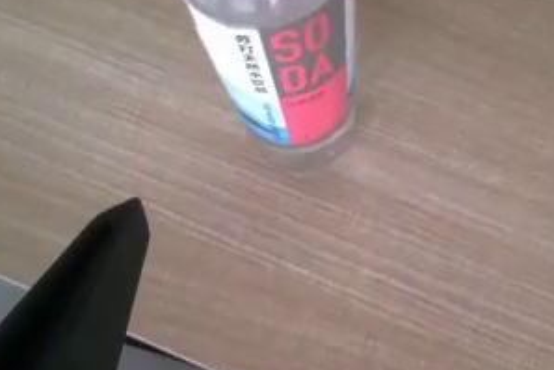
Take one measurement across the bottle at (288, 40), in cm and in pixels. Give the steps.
Real size ≈ 5.0 cm
Endpoints: (203, 40), (352, 40)
Size in pixels = 352 − 203 = 149 px
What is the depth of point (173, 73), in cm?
33.9
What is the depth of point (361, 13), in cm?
34.2
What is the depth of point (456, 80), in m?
0.332
